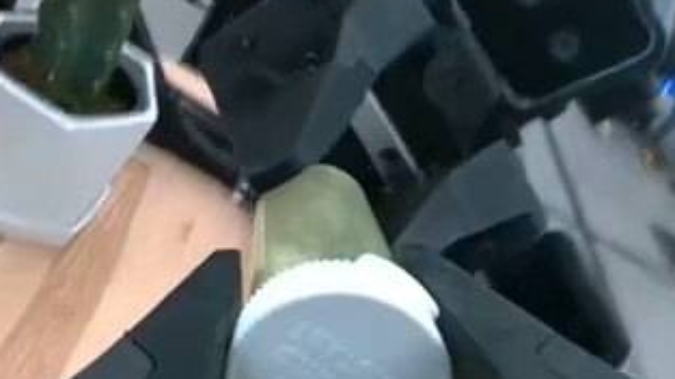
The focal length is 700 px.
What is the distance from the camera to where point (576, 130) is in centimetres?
475.0

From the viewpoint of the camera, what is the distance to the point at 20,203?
508 mm

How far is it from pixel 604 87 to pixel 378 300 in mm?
149

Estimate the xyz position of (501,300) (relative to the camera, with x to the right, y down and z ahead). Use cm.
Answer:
(1.9, 1.3, 8.7)

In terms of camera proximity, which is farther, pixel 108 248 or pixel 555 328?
pixel 108 248

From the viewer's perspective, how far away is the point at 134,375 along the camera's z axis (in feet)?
0.214

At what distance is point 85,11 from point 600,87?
1.162 ft

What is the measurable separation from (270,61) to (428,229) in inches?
2.32

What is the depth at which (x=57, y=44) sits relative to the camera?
464 mm

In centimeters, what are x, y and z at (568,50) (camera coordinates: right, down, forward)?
(6.4, -3.9, 20.6)

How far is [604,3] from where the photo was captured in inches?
7.80

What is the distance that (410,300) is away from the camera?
0.274 feet

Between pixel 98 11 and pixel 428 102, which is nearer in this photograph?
pixel 428 102

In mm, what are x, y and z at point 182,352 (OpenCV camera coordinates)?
(-16, 17, 71)

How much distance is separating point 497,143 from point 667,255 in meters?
4.098

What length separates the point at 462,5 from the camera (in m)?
0.209

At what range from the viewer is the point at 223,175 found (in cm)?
74.6

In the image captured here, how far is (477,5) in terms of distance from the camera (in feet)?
0.682

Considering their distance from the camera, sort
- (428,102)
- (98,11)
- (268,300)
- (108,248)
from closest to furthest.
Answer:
(268,300), (428,102), (98,11), (108,248)

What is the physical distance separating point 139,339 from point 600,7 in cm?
16.9

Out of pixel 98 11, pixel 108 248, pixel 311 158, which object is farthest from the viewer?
pixel 108 248

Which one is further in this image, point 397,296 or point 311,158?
point 311,158

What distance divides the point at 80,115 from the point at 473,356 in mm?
474
